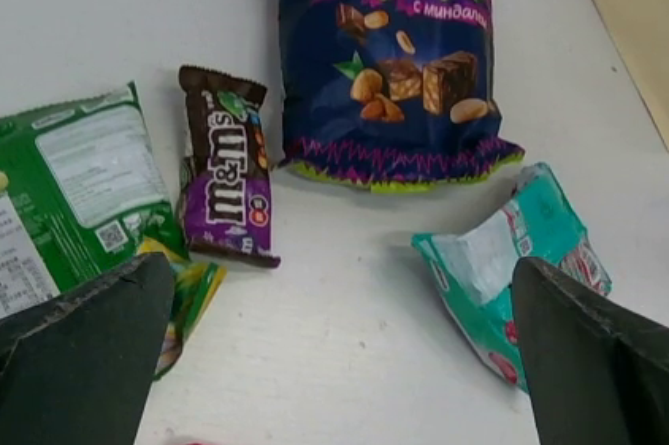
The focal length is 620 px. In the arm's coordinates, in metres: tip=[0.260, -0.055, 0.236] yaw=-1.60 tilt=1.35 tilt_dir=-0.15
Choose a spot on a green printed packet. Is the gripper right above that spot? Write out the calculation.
Green printed packet: pixel (26, 205)
Spot straight below the gripper: (157, 388)
Offset right in the image ≈ -0.080 m
Offset up in the image ≈ 0.074 m
Image right, in the arm's axes = (cos(yaw), sin(yaw)) = (cos(-1.60), sin(-1.60)) = (-0.029, -1.000)
Image up, in the arm's axes = (-sin(yaw), cos(yaw)) = (1.000, -0.029)
Move = offset right * image right + offset up * image up = -0.080 * (-0.029, -1.000) + 0.074 * (1.000, -0.029) = (0.076, 0.078) m
Goal = tip + move = (0.260, -0.055) + (0.076, 0.078) = (0.336, 0.023) m
Distance to move = sqrt(0.076^2 + 0.078^2) = 0.109 m
Lined up (within 0.02 m)? 0.109 >= 0.02, so no
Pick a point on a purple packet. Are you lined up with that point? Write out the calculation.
Purple packet: pixel (225, 178)
Spot straight below the gripper: (157, 388)
Offset right in the image ≈ 0.018 m
Offset up in the image ≈ 0.117 m
Image right, in the arm's axes = (cos(yaw), sin(yaw)) = (cos(-1.60), sin(-1.60)) = (-0.029, -1.000)
Image up, in the arm's axes = (-sin(yaw), cos(yaw)) = (1.000, -0.029)
Move = offset right * image right + offset up * image up = 0.018 * (-0.029, -1.000) + 0.117 * (1.000, -0.029) = (0.116, -0.021) m
Goal = tip + move = (0.260, -0.055) + (0.116, -0.021) = (0.376, -0.076) m
Distance to move = sqrt(0.116^2 + (-0.021)^2) = 0.118 m
Lined up (within 0.02 m)? 0.118 >= 0.02, so no
